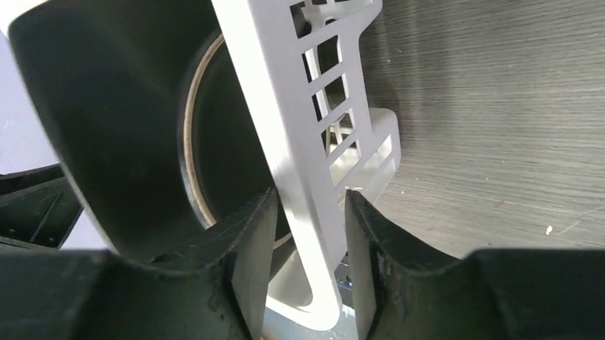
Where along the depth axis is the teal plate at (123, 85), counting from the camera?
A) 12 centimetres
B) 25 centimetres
A)
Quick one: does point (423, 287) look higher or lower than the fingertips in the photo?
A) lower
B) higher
A)
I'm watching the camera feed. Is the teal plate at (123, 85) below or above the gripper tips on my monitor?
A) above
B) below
A)
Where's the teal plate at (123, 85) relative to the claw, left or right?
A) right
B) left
B)
